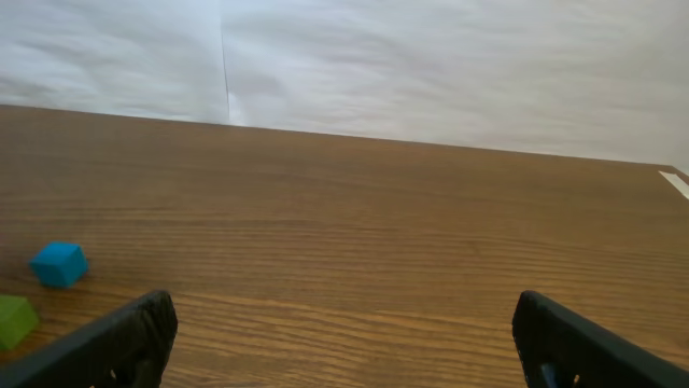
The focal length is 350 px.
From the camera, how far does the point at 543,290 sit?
34.6cm

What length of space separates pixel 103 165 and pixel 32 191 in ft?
0.278

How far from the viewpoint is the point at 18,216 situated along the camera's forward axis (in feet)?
1.263

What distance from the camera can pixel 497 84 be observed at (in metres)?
0.559

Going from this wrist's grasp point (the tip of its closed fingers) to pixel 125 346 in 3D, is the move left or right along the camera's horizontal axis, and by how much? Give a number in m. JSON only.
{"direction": "left", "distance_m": 0.049}

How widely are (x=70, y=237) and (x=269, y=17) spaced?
39.6 cm

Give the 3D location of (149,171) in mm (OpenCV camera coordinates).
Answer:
(-265, -35, 479)

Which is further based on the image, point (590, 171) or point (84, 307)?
point (590, 171)

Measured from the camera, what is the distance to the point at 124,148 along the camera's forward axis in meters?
0.533

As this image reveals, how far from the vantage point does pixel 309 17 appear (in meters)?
0.527

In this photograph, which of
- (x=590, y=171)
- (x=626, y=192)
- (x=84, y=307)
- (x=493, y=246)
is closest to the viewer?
(x=84, y=307)

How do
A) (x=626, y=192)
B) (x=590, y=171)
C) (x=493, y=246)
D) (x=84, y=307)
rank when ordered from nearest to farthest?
(x=84, y=307) < (x=493, y=246) < (x=626, y=192) < (x=590, y=171)

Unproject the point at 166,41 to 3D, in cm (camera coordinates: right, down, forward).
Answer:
(-28.4, -25.1, 56.2)

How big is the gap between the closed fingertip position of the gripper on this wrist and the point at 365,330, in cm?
21.1

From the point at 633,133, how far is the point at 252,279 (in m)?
0.654

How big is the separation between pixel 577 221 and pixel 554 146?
0.680ft

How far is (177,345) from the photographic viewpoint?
10.60 inches

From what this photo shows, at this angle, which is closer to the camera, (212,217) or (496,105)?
(212,217)

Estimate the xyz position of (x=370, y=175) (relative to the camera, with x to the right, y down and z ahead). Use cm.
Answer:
(4.1, -3.3, 51.7)

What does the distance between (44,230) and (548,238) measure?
0.561 m

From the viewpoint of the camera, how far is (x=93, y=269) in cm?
32.7

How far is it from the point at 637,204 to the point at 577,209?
10.5 centimetres

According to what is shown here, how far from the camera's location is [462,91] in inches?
22.39

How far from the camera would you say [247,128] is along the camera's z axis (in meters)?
0.623

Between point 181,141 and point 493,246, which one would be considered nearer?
point 493,246

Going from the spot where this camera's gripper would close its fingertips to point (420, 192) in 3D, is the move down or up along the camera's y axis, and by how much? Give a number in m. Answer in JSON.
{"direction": "up", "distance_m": 0.038}

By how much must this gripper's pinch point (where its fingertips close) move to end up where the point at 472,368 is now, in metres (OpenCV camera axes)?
(0.100, 0.101, 0.172)
